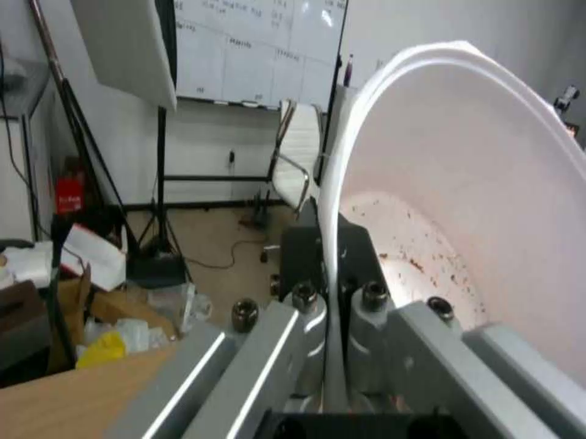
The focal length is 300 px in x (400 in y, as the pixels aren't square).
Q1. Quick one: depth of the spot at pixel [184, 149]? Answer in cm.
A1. 266.3 cm.

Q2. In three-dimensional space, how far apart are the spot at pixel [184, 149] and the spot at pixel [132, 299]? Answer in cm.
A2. 136.8 cm.

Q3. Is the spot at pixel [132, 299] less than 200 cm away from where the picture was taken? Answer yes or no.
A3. Yes.

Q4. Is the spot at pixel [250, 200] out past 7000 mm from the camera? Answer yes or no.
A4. No.

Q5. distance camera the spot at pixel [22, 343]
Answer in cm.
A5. 67.2 cm.

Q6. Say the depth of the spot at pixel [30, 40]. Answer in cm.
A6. 193.0 cm.

